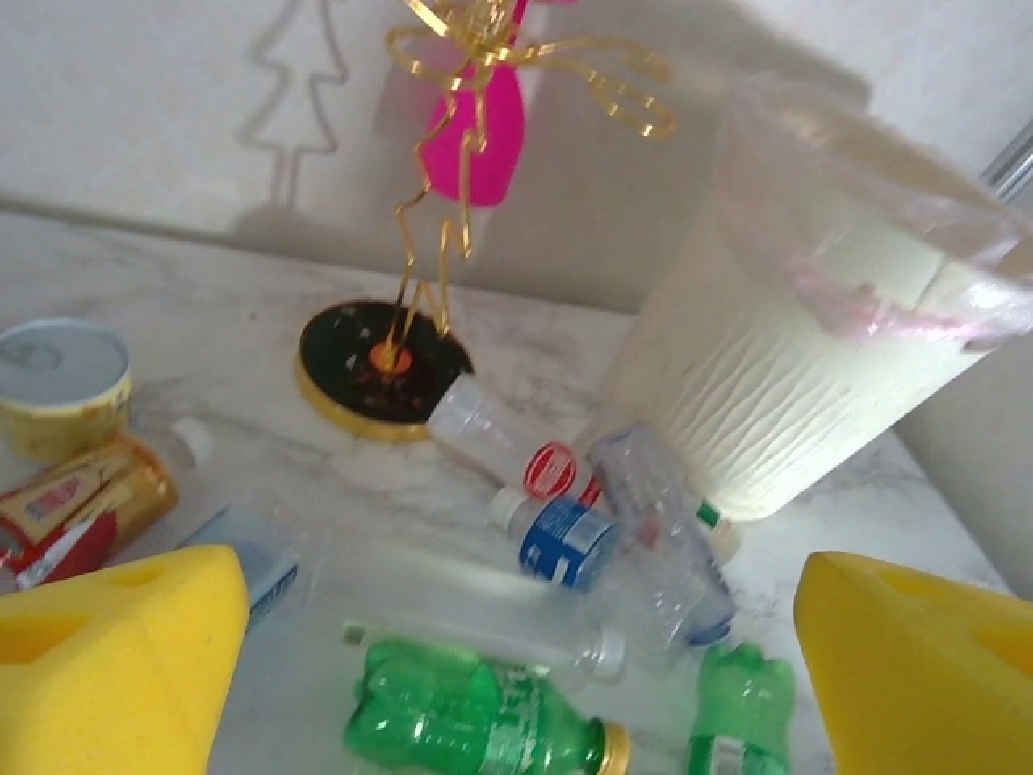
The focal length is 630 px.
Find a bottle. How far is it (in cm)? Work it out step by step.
Location: (443, 711)
Endpoints: (357, 697), (630, 747)
Apparent span = √((630 − 357)² + (747 − 697)²) = 278 px
Actual span ≈ 16.0 cm
Distance = focal length × actual span / apparent span = 630 × 16.0 / 278 = 36.3 cm
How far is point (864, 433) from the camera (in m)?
0.50
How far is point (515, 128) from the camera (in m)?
0.51
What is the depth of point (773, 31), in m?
0.57
